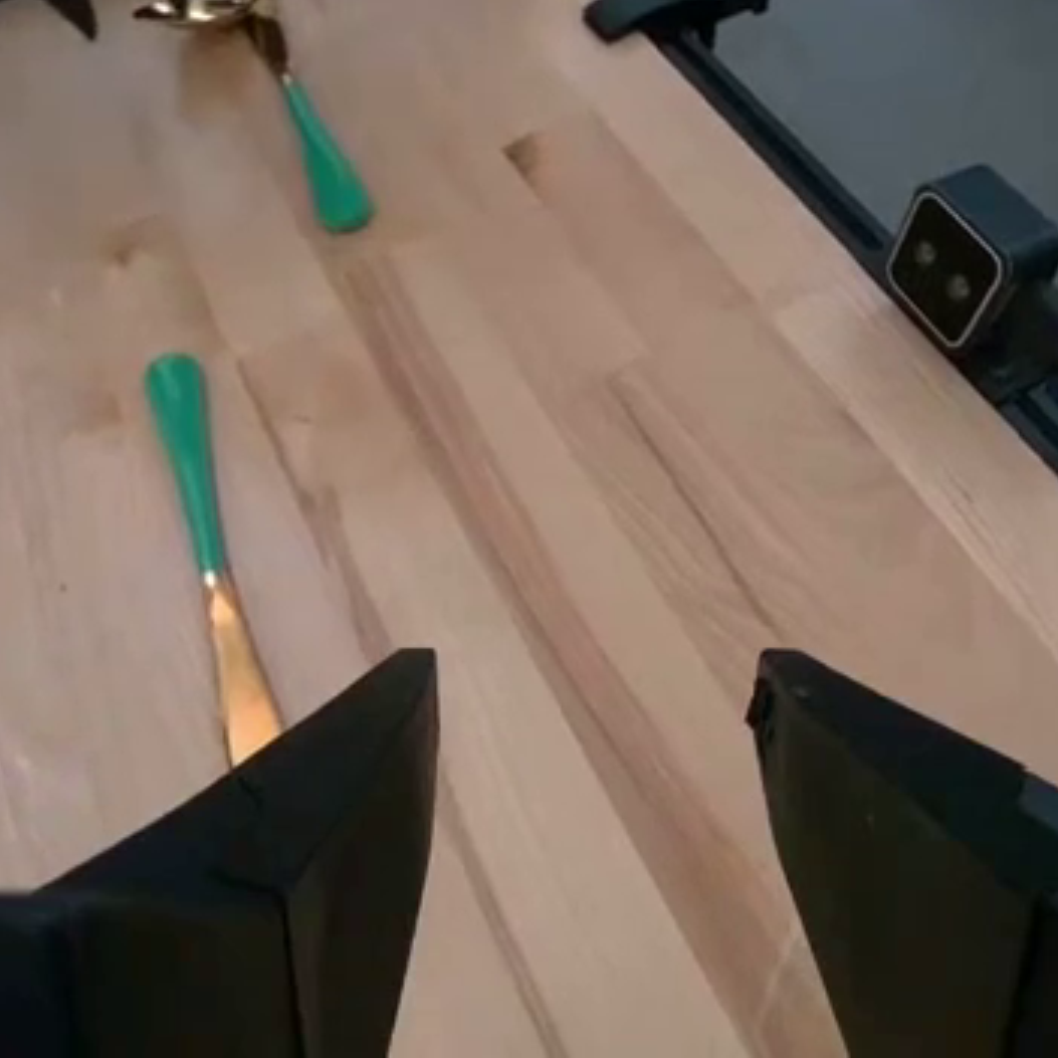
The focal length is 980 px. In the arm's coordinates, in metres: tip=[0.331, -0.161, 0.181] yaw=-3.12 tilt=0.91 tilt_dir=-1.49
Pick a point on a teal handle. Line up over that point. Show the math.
Teal handle: at (173, 378)
Going straight down, the gripper lands at: (618, 955)
Gap right in the image ≈ -0.159 m
Gap up in the image ≈ 0.205 m
Image right, in the arm's axes = (cos(yaw), sin(yaw)) = (cos(-3.12), sin(-3.12)) = (-1.000, -0.022)
Image up, in the arm's axes = (-sin(yaw), cos(yaw)) = (0.022, -1.000)
Move = gap right × image right + gap up × image up = -0.159 × (-1.000, -0.022) + 0.205 × (0.022, -1.000) = (0.164, -0.202) m
Target = tip + move = (0.331, -0.161) + (0.164, -0.202) = (0.495, -0.363) m
Length of the move = √(0.164² + (-0.202)²) = 0.260 m
Lined up already (within 0.02 m)? 0.260 ≥ 0.02, so no
